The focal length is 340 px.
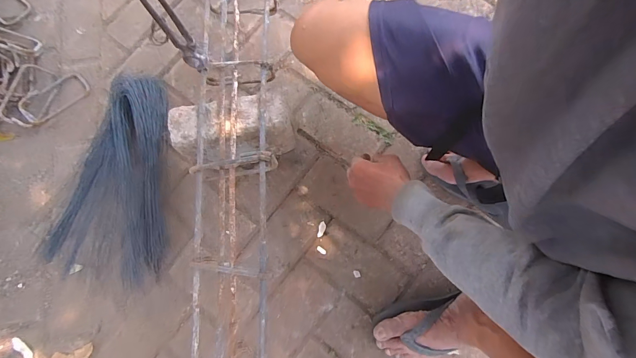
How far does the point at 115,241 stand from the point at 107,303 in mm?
124

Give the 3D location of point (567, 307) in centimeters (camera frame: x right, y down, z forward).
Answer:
(21.6, 11.1, 29.1)

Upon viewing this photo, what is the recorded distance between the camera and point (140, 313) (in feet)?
2.22

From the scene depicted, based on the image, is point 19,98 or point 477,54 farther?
point 19,98

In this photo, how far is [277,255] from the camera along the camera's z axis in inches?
27.21

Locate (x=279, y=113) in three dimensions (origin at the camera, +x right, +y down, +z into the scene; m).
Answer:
(-0.068, -0.115, 0.593)

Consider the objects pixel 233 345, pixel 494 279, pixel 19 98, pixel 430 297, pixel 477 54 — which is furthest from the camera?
pixel 19 98

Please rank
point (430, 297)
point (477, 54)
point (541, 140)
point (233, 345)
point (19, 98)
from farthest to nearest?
point (19, 98) > point (430, 297) > point (233, 345) > point (477, 54) > point (541, 140)

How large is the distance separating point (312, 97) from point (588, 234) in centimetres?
58.2

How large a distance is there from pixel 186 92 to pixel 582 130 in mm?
747

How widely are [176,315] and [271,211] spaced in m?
0.28

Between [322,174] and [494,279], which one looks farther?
[322,174]

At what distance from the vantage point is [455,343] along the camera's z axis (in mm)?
579

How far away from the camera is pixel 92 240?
2.283 ft

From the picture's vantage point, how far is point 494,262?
356 mm

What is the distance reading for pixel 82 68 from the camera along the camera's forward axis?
2.543 feet

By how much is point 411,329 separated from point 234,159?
16.52 inches

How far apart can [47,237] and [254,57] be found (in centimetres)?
58.5

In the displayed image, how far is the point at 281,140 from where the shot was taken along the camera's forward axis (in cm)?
64.7

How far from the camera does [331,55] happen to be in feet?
1.70

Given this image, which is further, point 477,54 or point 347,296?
point 347,296

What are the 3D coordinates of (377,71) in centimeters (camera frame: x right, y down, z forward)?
(8.8, -16.0, 49.9)

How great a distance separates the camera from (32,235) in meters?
0.70
